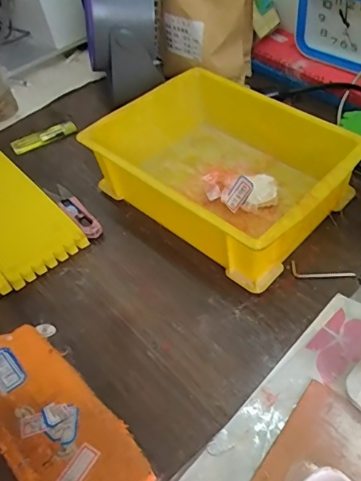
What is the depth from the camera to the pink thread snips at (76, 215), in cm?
48.4
